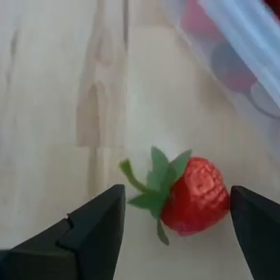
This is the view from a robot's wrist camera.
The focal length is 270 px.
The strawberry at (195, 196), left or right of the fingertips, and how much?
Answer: Looks like 0.5 cm to the right.
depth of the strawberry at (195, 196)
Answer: Roughly 9.8 cm from the viewpoint.
